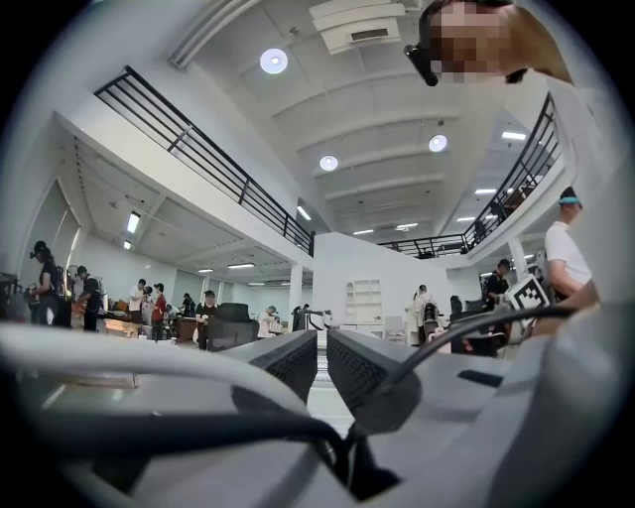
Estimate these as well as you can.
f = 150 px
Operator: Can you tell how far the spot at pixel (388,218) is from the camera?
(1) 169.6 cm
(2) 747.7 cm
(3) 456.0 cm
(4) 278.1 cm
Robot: 2
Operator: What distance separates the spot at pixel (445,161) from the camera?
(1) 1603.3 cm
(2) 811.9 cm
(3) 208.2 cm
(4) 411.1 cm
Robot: 4
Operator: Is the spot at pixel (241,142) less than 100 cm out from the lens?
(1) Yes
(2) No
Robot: 2
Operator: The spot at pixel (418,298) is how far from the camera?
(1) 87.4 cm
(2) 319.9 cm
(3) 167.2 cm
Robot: 2
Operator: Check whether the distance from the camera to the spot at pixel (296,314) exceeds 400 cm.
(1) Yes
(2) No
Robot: 2
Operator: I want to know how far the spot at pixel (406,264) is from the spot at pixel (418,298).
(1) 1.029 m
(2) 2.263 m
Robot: 1
